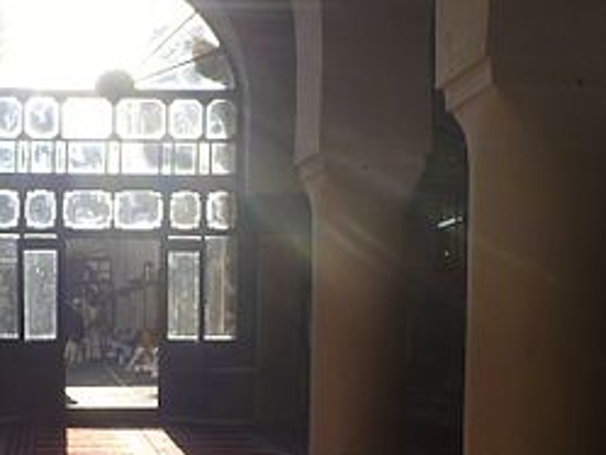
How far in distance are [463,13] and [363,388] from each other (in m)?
4.42

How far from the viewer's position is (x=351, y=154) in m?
9.24

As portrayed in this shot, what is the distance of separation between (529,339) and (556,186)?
641 millimetres

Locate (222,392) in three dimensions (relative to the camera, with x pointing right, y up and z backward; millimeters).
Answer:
(-843, -1742, -14848)

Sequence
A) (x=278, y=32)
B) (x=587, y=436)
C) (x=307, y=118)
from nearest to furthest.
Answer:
(x=587, y=436) → (x=307, y=118) → (x=278, y=32)

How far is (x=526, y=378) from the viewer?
235 inches

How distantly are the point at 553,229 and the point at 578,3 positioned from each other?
91cm

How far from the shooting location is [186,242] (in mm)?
15094

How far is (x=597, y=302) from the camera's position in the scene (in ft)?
19.5

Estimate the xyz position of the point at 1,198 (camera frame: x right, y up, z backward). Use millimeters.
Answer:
(-3174, 314, -14797)

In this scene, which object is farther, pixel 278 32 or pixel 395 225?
pixel 278 32

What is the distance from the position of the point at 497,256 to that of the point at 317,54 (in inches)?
136

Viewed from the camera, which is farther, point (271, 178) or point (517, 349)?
point (271, 178)

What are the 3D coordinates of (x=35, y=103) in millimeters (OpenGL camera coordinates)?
(-2834, 1316, -14992)

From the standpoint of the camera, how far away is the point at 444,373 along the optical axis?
1169cm

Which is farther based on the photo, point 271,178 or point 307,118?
point 271,178

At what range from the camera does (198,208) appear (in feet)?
49.8

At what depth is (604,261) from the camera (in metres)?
5.95

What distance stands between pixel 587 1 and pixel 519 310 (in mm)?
1266

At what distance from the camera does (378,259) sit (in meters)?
9.74

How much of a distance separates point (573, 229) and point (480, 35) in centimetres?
88

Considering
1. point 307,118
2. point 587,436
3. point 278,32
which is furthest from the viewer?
point 278,32

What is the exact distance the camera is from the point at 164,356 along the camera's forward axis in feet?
48.8
